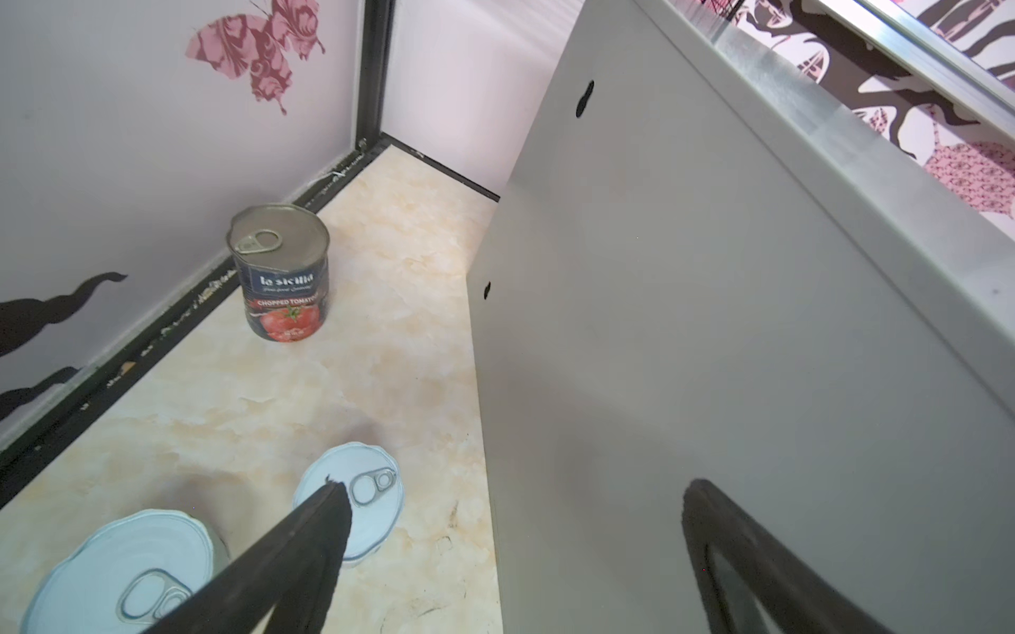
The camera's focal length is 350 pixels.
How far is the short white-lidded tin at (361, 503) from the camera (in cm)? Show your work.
Real span ≈ 7.3 cm
Edges: (321, 457), (388, 535)
Apparent span = √((388 − 321)² + (535 − 457)²) = 103 px
Distance from the camera = focal length × real span ÷ apparent span = 350 × 7.3 ÷ 103 = 24.8 cm
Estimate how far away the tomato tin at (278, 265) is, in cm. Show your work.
Real span ≈ 12.2 cm
Edges: (278, 204), (278, 341)
Apparent span = 341 − 204 = 137 px
Distance from the camera = focal length × real span ÷ apparent span = 350 × 12.2 ÷ 137 = 31.2 cm
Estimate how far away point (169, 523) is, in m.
0.213
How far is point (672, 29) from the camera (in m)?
0.184
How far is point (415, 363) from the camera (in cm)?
39.8
